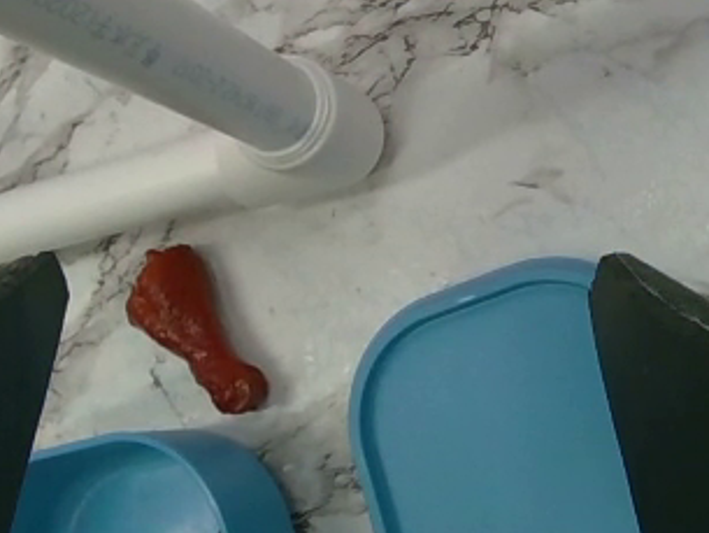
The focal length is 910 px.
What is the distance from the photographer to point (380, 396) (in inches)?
10.99

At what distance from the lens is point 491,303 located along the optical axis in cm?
26.7

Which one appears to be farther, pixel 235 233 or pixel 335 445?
pixel 235 233

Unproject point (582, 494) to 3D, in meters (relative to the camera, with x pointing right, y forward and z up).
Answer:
(0.061, 0.252, -0.060)

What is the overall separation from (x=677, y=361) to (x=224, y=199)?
0.674 feet

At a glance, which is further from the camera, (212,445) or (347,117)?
(212,445)

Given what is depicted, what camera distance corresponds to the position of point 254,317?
308mm

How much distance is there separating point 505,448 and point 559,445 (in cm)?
1.5

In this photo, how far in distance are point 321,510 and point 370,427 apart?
1.30 inches

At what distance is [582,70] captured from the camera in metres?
0.267

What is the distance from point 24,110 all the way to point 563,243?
0.223 meters

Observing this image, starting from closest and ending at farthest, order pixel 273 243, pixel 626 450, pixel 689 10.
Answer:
pixel 626 450 → pixel 689 10 → pixel 273 243

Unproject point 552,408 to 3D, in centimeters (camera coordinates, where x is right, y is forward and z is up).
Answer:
(5.5, 25.7, -3.9)

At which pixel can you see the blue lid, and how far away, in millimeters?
[514, 478], 260 millimeters

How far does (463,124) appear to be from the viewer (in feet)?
0.925

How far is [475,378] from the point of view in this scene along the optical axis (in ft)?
0.877

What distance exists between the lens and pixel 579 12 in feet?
0.882

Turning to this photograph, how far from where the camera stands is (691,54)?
10.00 inches
